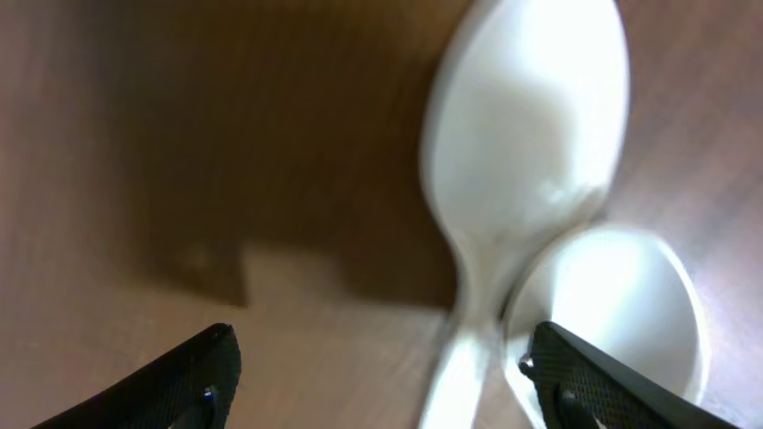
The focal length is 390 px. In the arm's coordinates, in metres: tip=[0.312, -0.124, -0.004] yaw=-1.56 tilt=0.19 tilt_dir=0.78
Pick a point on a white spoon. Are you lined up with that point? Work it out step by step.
White spoon: at (605, 286)
Where the gripper would land: (382, 329)
Offset right in the image ≈ 0.053 m
Offset up in the image ≈ 0.017 m
Image right, in the arm's axes = (cos(yaw), sin(yaw)) = (cos(-1.56), sin(-1.56)) = (0.011, -1.000)
Image up, in the arm's axes = (-sin(yaw), cos(yaw)) = (1.000, 0.011)
Move = offset right × image right + offset up × image up = 0.053 × (0.011, -1.000) + 0.017 × (1.000, 0.011) = (0.018, -0.053) m
New position = tip + move = (0.312, -0.124) + (0.018, -0.053) = (0.330, -0.177) m
Distance to move = √(0.018² + (-0.053)²) = 0.056 m
Lined up (within 0.02 m)? 0.056 ≥ 0.02, so no
